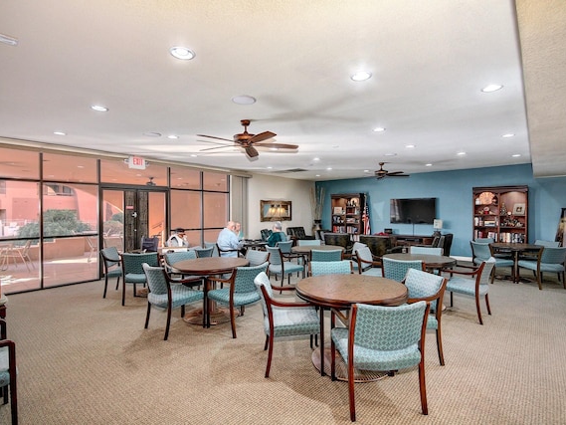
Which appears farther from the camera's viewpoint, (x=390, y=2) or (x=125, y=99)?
(x=125, y=99)

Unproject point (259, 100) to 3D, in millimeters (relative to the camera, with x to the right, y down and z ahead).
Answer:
(-271, -1283, 3632)

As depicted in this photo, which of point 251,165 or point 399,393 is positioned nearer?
point 399,393

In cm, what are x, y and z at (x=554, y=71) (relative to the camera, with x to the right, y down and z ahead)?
(190, -99, 221)

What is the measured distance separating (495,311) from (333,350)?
3430mm

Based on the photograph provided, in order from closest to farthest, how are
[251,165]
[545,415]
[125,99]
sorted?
[545,415] → [125,99] → [251,165]

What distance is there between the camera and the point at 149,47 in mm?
2464

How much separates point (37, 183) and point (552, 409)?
814cm

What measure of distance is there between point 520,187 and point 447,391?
27.2ft

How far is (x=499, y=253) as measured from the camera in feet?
26.1

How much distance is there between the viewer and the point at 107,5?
196 cm

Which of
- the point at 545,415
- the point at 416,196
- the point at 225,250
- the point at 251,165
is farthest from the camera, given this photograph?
the point at 416,196

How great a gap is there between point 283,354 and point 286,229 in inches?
325

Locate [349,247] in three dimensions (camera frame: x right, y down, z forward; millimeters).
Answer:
(1880, 981, 8944)

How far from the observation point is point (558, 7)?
151cm

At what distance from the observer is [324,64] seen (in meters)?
2.72

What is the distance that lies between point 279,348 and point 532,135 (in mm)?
4129

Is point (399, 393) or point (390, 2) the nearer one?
point (390, 2)

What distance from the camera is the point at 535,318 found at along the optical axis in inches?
176

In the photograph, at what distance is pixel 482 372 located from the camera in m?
2.96

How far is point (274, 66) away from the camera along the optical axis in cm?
278

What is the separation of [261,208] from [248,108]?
6.97m

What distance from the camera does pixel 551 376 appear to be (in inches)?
113
